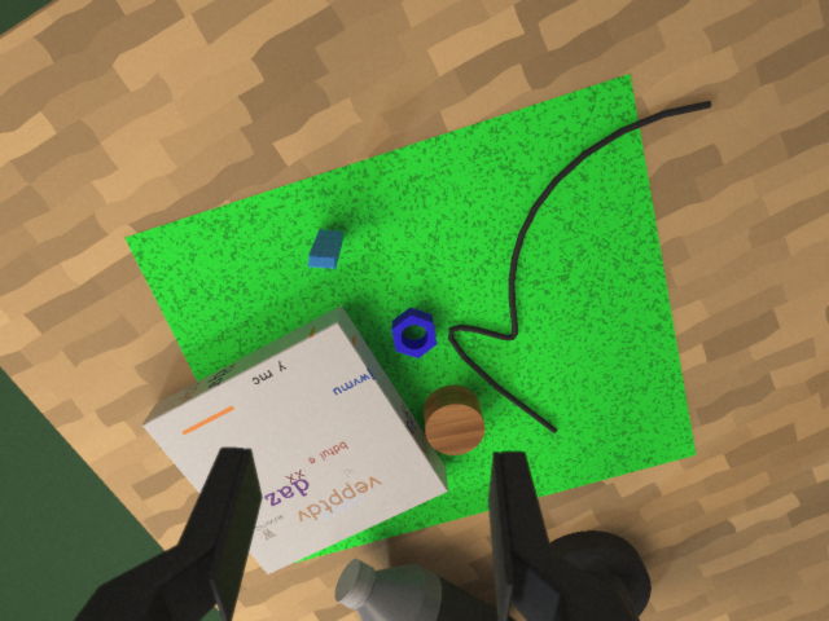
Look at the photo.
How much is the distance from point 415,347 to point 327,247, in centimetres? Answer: 9.1
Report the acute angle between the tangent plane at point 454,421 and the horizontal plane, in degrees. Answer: 0
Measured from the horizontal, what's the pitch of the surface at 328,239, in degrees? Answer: 90
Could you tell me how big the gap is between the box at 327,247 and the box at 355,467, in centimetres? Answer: 4.1
